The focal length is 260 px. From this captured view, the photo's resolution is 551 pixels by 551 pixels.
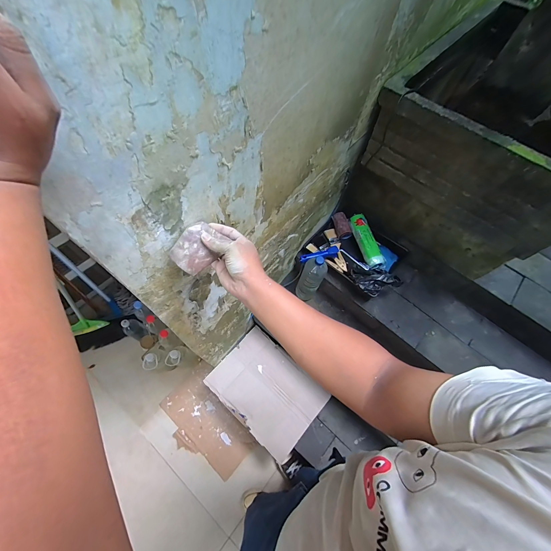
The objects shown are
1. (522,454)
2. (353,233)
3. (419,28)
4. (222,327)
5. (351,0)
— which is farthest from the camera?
(353,233)

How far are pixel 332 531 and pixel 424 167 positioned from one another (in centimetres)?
85.4

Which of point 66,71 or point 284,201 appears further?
point 284,201

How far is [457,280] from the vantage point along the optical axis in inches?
40.36

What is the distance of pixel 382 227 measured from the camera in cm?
108.5

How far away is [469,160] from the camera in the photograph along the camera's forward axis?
69.4 cm

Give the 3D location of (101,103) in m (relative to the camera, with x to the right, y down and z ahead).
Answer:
(-0.157, -0.156, 0.237)

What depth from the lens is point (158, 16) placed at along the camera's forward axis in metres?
0.231

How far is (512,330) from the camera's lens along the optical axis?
102.5 cm

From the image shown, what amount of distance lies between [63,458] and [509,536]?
0.826 feet

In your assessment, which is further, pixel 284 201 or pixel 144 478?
pixel 144 478

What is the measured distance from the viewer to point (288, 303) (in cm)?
40.6

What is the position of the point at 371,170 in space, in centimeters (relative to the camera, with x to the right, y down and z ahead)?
(33.1, -36.2, 90.2)

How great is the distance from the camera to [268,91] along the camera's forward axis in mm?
389

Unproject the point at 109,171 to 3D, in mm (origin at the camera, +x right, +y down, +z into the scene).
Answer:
(-178, -111, 281)

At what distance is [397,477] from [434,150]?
788 mm

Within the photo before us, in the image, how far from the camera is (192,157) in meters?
0.360

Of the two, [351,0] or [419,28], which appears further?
[419,28]

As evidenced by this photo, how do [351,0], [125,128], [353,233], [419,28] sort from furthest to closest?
1. [353,233]
2. [419,28]
3. [351,0]
4. [125,128]

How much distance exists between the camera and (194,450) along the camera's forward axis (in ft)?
3.947

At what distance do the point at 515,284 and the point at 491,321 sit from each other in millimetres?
166

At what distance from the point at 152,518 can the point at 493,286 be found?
1647 mm

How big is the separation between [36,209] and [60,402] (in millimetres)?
149
